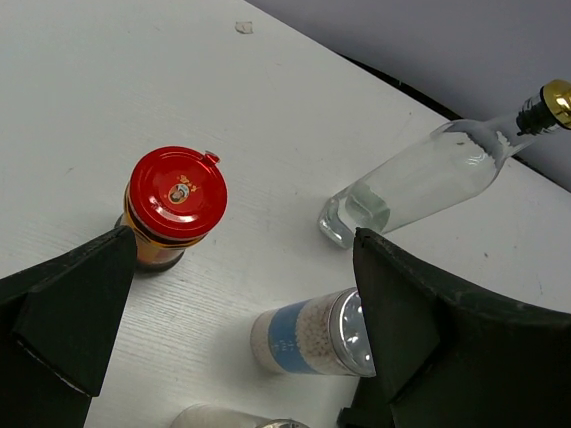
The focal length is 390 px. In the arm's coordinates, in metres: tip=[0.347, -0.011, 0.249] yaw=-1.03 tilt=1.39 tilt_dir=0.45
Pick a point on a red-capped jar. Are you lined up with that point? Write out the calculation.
Red-capped jar: pixel (175, 201)
Where the gripper would land if lowered straight down: (134, 325)
Gap right in the picture ≈ -0.005 m (measured parallel to the ground, though from here the point appears right of the landing spot)
Gap up in the picture ≈ 0.057 m
Picture right, in the arm's axes = (cos(yaw), sin(yaw)) = (cos(-1.03), sin(-1.03)) = (0.515, -0.857)
Picture up, in the arm's axes = (-sin(yaw), cos(yaw)) = (0.857, 0.515)
Move = gap right × picture right + gap up × picture up = -0.005 × (0.515, -0.857) + 0.057 × (0.857, 0.515) = (0.046, 0.034) m
New position = tip + move = (0.347, -0.011) + (0.046, 0.034) = (0.393, 0.023) m
Length of the move = √(0.046² + 0.034²) = 0.057 m
Lined up (within 0.02 m)? 0.057 ≥ 0.02, so no
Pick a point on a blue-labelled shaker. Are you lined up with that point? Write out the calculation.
Blue-labelled shaker: pixel (306, 341)
Where the gripper would land if lowered straight down: (134, 325)
Gap right in the picture ≈ 0.108 m
Gap up in the picture ≈ -0.019 m
Picture right, in the arm's axes = (cos(yaw), sin(yaw)) = (cos(-1.03), sin(-1.03)) = (0.515, -0.857)
Picture up, in the arm's axes = (-sin(yaw), cos(yaw)) = (0.857, 0.515)
Move = gap right × picture right + gap up × picture up = 0.108 × (0.515, -0.857) + (-0.019) × (0.857, 0.515) = (0.039, -0.102) m
New position = tip + move = (0.347, -0.011) + (0.039, -0.102) = (0.386, -0.113) m
Length of the move = √(0.039² + (-0.102)²) = 0.109 m
Lined up (within 0.02 m)? 0.109 ≥ 0.02, so no
